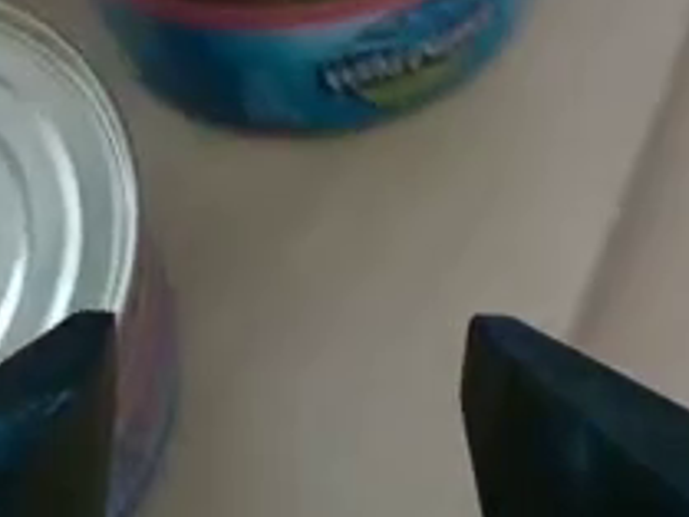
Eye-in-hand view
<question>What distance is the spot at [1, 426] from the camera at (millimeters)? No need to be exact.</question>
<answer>roughly 75 millimetres</answer>
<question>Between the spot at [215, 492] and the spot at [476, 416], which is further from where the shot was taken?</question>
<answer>the spot at [215, 492]</answer>
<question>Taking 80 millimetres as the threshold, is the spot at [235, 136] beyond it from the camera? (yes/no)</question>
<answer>yes</answer>
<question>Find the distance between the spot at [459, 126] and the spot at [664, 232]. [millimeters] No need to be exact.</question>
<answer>roughly 60 millimetres</answer>
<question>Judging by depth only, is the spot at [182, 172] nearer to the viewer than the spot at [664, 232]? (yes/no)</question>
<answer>yes</answer>
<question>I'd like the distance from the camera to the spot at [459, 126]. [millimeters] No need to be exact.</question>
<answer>roughly 175 millimetres</answer>
